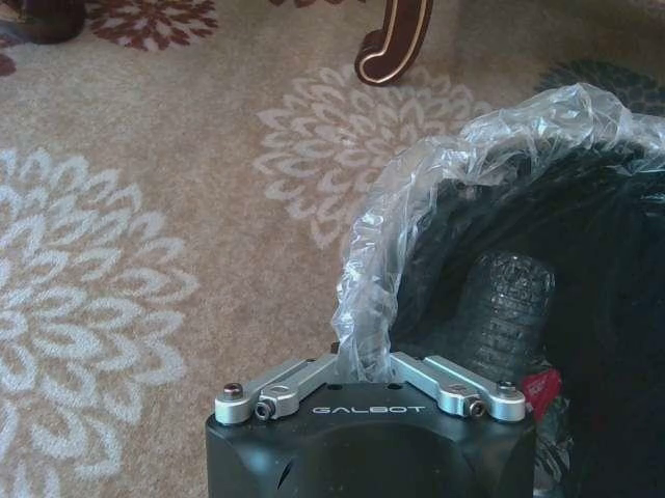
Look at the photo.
(1) If you measured from the camera, would pixel (37,240) or pixel (560,230) be closer?
Solution: pixel (560,230)
(2) What is the depth value of pixel (117,118)? No need to be exact. Don't use digits.
Solution: fifty-nine centimetres
(3) So which is further, pixel (481,87) or pixel (142,421)?
Solution: pixel (481,87)
